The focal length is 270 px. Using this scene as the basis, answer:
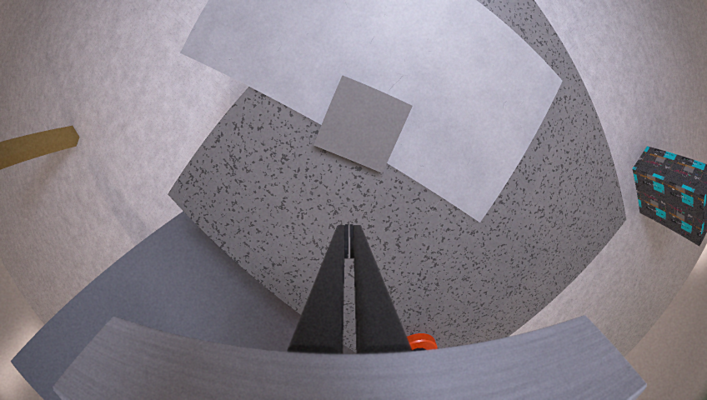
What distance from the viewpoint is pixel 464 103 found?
1.201ft

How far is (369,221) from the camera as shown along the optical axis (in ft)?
1.395

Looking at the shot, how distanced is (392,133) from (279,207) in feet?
0.676

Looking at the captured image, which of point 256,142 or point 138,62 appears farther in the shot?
point 138,62

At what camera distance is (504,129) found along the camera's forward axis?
37.8cm

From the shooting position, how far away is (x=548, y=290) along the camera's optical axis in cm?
49.2

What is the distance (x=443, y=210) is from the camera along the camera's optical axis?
42.2cm

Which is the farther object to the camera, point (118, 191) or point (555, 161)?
point (118, 191)

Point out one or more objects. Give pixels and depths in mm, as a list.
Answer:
- tile (363, 124): 368 mm

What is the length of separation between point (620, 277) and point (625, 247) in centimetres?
30.4

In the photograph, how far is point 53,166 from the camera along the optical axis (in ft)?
3.245

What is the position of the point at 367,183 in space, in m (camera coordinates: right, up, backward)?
(0.021, 0.024, -0.406)

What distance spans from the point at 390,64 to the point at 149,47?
48.04 inches

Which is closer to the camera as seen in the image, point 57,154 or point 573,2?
point 573,2

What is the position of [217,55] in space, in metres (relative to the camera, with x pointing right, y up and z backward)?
(-0.207, 0.220, -0.334)

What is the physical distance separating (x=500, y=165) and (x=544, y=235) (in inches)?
7.65

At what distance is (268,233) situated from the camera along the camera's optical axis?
429 millimetres

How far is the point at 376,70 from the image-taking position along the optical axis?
0.351 metres
